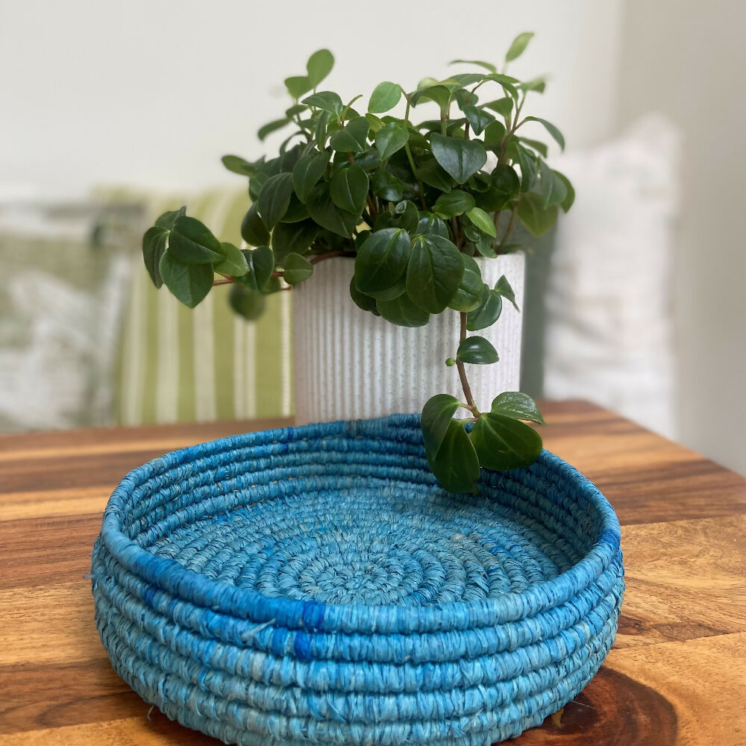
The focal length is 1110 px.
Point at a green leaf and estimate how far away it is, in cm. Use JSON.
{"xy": [433, 272], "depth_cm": 61.4}
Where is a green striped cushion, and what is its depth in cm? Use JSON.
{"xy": [201, 341], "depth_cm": 115.6}
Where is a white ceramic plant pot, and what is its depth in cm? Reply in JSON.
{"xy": [389, 351], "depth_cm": 70.8}
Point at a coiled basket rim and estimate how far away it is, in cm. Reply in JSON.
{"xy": [350, 612], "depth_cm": 47.1}
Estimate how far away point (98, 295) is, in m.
1.207
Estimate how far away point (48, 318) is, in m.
1.202
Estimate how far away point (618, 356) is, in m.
1.145
